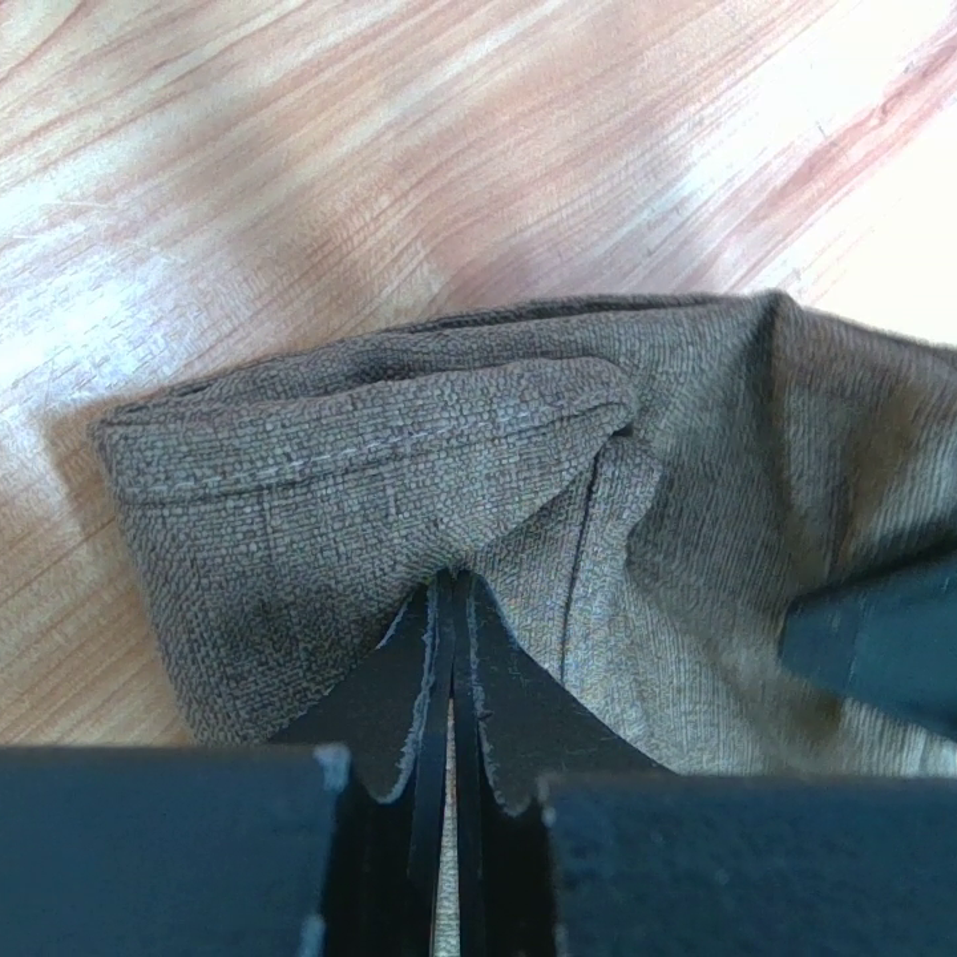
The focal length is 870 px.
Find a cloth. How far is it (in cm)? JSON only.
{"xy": [661, 456], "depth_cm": 15.1}
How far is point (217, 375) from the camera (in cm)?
12.7
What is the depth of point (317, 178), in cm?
13.4
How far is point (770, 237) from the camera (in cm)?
20.2
